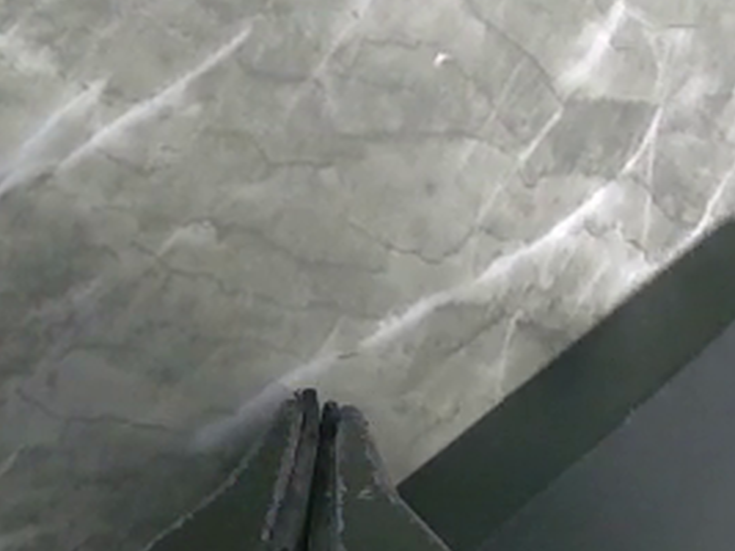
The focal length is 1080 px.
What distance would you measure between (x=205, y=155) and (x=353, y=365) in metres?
0.04

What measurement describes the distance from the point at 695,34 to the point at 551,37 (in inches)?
1.25

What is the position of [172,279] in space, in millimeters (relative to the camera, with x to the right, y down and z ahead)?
(-26, 1, 145)

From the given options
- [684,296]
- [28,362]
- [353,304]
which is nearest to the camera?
[28,362]

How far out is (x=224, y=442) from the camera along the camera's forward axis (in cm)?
15.1

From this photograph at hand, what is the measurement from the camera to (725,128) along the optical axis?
7.65 inches

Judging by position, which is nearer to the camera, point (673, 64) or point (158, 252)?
point (158, 252)

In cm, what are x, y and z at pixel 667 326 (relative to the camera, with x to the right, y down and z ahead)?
(4.9, 0.8, 17.6)

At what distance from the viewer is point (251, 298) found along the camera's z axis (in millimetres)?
151

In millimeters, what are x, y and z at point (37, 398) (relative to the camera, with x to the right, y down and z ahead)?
(-42, 16, 138)

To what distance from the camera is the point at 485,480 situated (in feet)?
0.53

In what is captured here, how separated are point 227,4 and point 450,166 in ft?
0.14

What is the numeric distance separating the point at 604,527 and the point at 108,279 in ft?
0.27

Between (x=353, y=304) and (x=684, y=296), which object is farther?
(x=684, y=296)

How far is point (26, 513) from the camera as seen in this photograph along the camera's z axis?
138 mm

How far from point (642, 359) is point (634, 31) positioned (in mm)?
55

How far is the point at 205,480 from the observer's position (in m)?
0.15

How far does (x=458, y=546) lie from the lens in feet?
0.50

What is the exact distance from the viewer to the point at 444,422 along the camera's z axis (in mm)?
170

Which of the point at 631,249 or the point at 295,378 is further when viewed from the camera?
the point at 631,249

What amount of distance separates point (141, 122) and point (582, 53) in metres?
0.07

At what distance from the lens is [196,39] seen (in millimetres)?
144

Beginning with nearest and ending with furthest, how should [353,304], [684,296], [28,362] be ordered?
[28,362], [353,304], [684,296]
